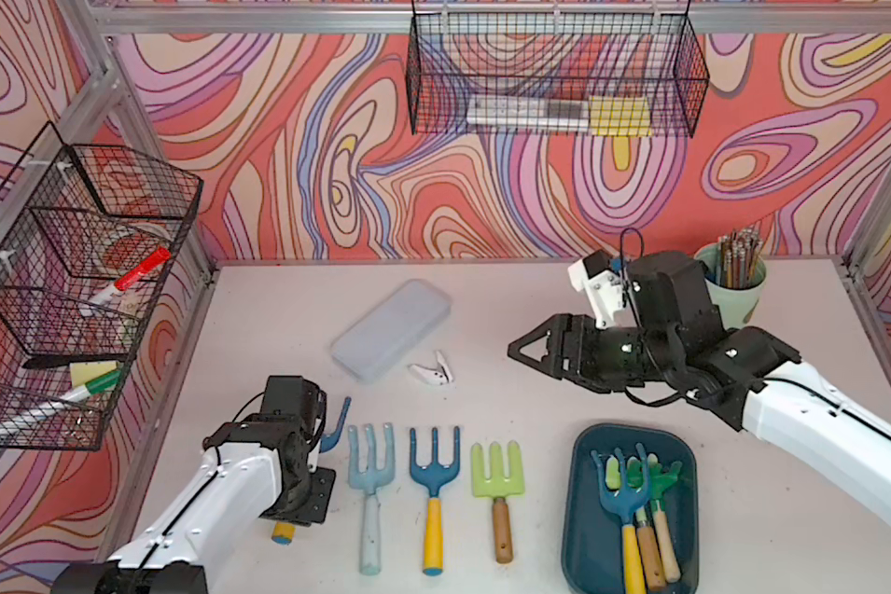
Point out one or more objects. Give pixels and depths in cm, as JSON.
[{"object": "teal storage box", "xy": [592, 565], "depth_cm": 87.0}, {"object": "pencils in cup", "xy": [739, 250], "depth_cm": 99.5}, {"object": "yellow eraser in basket", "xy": [622, 109], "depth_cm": 92.6}, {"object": "blue tool yellow handle", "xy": [625, 501], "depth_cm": 92.6}]
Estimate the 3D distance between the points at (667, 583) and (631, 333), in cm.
36.6
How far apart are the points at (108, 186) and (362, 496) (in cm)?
57.8
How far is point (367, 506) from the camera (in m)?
0.922
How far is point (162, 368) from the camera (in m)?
1.137
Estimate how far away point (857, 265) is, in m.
1.257
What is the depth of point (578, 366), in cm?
67.6
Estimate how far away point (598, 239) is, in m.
1.249
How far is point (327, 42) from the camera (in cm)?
96.1
